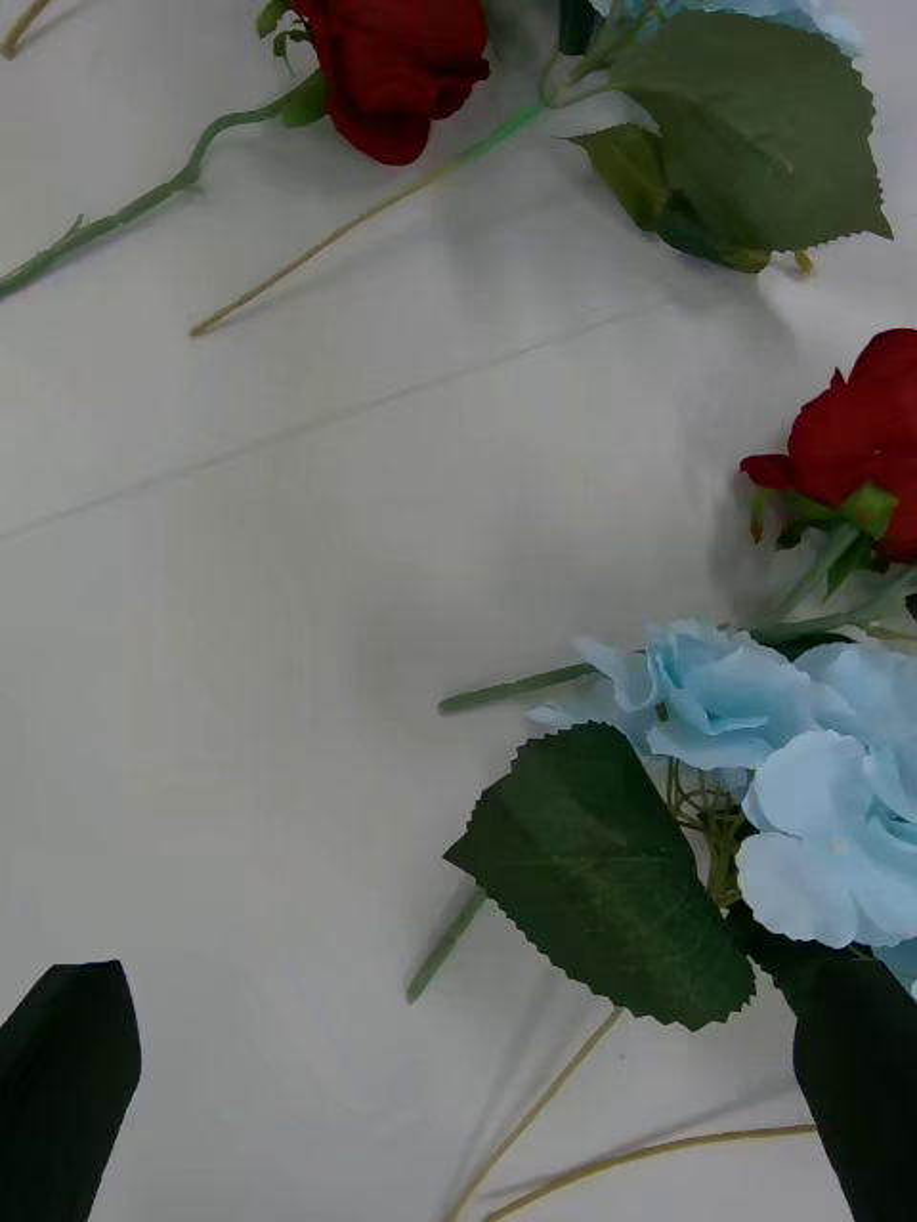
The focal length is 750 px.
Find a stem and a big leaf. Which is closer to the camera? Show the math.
Stem: at (572, 1066), depth ≈ 29.4 cm
Big leaf: at (581, 846), depth ≈ 21.2 cm
Comparison: 21.2 < 29.4
Answer: big leaf
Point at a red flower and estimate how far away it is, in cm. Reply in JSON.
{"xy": [383, 79], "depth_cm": 29.5}
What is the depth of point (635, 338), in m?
0.31
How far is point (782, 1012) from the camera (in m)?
0.29
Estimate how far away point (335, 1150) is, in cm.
30.2
